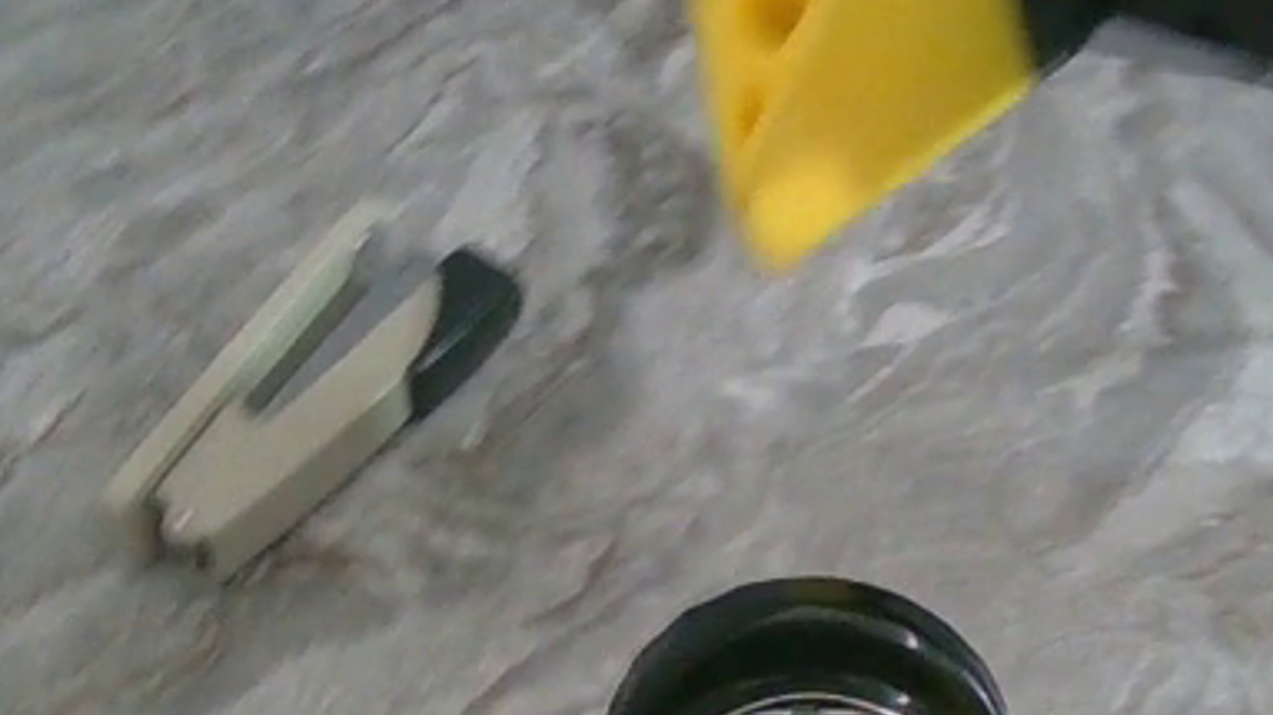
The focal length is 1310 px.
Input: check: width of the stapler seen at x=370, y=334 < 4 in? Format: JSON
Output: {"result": true}
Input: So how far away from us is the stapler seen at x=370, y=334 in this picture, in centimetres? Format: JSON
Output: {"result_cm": 41.4}
